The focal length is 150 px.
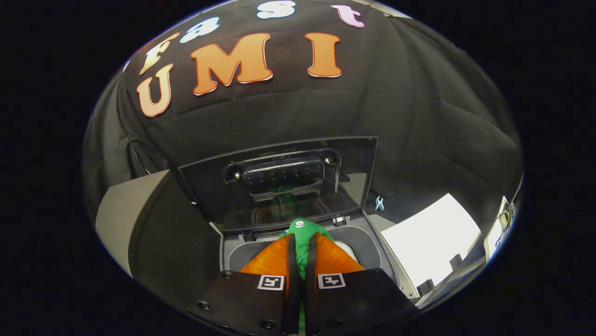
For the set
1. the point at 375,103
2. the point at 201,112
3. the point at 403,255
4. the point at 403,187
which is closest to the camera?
the point at 403,255

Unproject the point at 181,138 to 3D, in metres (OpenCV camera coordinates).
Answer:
(-0.666, -0.205, 0.606)

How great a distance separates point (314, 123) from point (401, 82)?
68.5cm

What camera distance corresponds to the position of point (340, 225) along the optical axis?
15.83 inches

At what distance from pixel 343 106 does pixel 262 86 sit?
423mm

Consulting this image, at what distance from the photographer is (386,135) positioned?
804 mm

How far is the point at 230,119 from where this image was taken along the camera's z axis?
628 millimetres

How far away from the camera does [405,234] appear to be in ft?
1.076

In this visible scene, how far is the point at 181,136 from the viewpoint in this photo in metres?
0.596

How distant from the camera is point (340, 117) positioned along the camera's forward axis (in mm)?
728

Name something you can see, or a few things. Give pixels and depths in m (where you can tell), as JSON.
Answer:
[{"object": "green cloth", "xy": [301, 233]}, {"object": "washer", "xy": [372, 242], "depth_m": 0.331}]

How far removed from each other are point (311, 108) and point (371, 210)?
3.389ft

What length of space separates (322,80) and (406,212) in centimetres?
129.9

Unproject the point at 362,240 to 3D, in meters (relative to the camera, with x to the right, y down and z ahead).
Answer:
(0.176, 0.231, 0.370)

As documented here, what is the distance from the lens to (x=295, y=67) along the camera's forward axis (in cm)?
53.6

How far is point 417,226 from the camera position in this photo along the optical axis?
33.3 cm

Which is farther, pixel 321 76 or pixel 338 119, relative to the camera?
pixel 338 119

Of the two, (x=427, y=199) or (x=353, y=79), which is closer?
(x=353, y=79)
